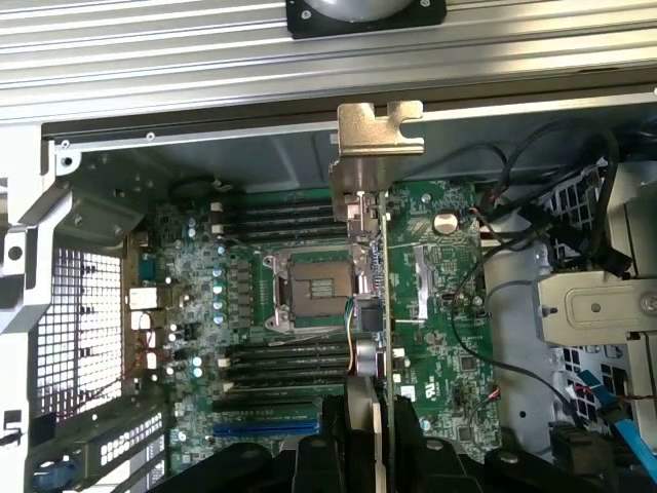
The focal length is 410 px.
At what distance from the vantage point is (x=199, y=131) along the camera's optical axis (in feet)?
0.73

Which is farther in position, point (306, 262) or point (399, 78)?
point (399, 78)

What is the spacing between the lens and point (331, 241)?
36.3cm

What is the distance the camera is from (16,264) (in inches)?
9.29

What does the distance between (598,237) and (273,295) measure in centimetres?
25.2

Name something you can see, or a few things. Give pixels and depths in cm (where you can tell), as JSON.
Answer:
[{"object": "motherboard", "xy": [441, 298], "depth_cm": 33.9}, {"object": "empty processor socket", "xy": [313, 293], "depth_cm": 35.7}, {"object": "gpu", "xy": [382, 309]}]

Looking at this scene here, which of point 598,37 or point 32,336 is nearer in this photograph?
point 32,336

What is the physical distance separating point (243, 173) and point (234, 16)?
0.21 metres

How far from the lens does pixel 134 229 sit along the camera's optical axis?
13.90 inches

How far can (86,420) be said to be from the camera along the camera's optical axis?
0.28 metres

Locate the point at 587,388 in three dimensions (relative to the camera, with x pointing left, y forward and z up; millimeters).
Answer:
(-202, 310, -107)

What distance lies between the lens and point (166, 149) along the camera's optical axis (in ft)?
0.78

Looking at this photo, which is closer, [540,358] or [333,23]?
[540,358]

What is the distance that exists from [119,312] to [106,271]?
0.04 metres

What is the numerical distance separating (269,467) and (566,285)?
0.25 meters

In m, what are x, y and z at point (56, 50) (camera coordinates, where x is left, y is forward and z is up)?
(0.288, 0.425, 0.213)

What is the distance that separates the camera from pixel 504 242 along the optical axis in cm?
33.2

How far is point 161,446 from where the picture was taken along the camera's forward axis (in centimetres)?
34.2
